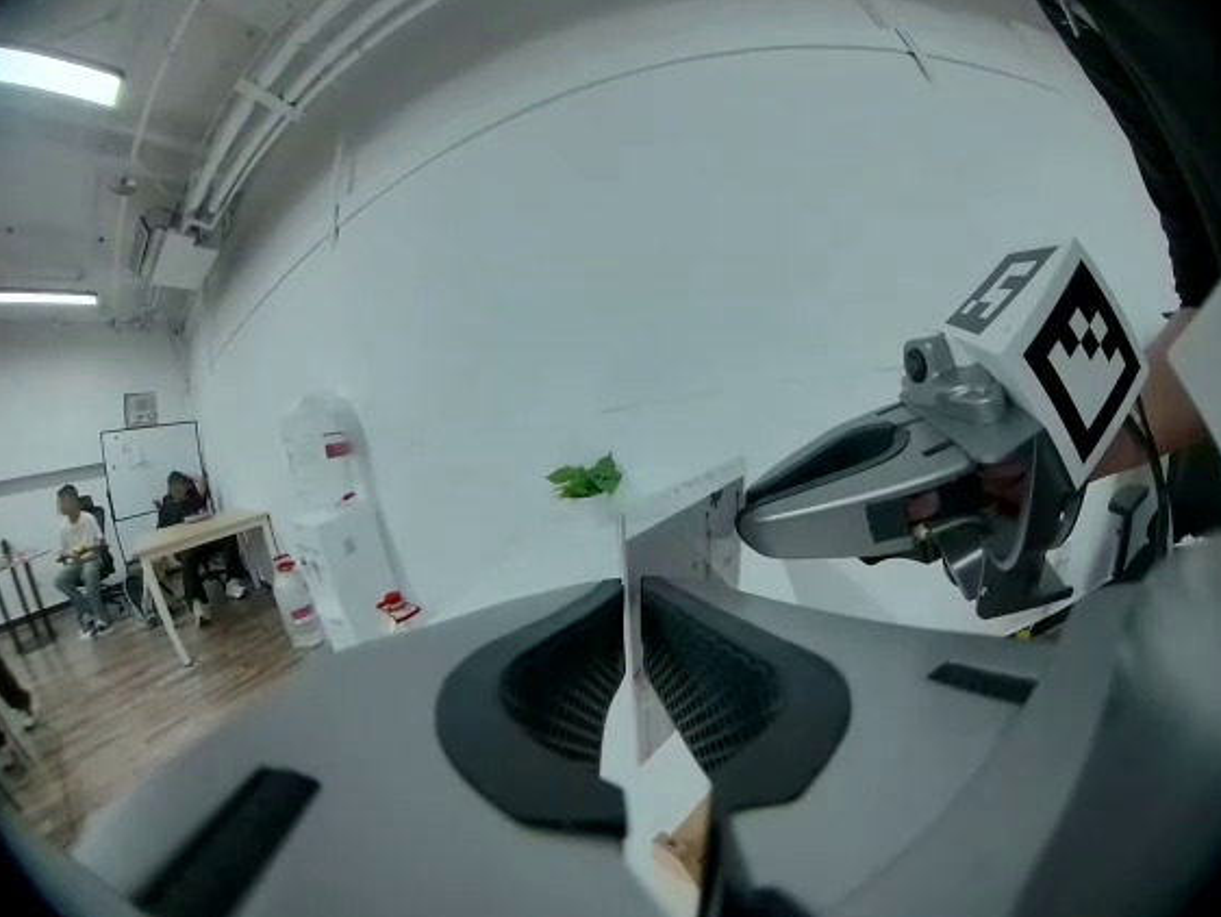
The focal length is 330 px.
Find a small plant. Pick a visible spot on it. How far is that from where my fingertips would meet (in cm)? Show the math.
Where the fingertips would meet: at (643, 574), depth ≈ 11.0 cm
Small plant: at (592, 481), depth ≈ 83.3 cm
Forward = object depth - fingertip depth = 83.3 - 11.0 = 72.3 cm
Right of the fingertips ≈ -8.3 cm
Down from the fingertips ≈ 9.5 cm
Distance = sqrt(forward^2 + right^2 + down^2) = sqrt(72.3^2 + (-8.3)^2 + 9.5^2) = 73.4 cm
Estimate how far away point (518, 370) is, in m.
0.91
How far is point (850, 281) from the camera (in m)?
0.68
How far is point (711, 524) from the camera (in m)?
0.14
